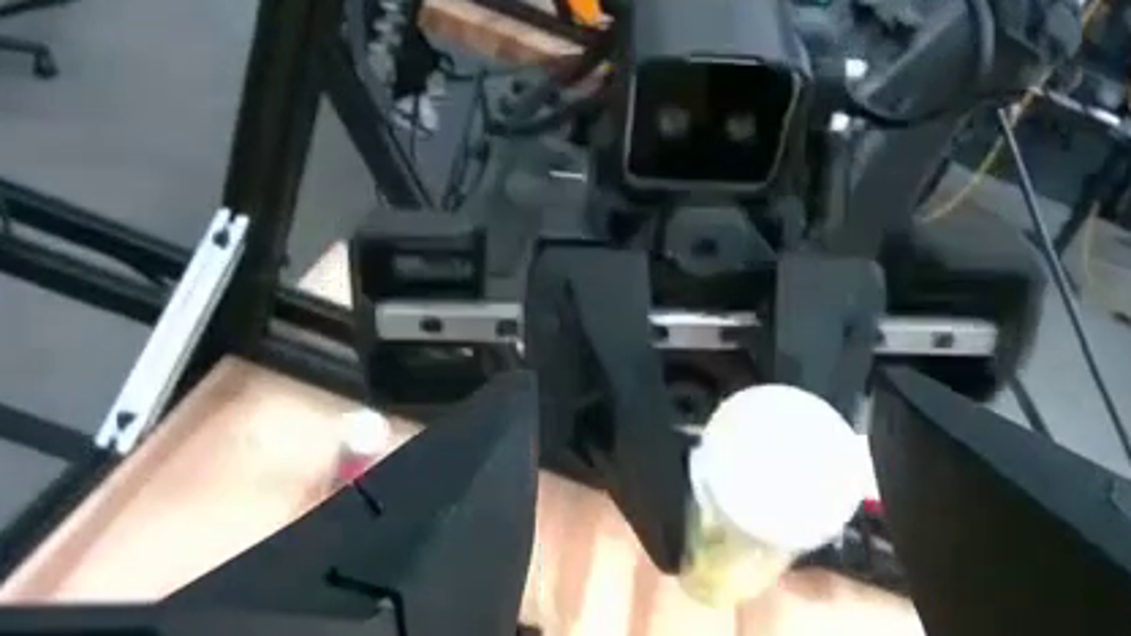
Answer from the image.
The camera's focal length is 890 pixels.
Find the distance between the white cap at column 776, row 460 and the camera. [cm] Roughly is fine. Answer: Roughly 15cm
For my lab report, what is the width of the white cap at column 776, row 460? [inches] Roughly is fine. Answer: Roughly 1in
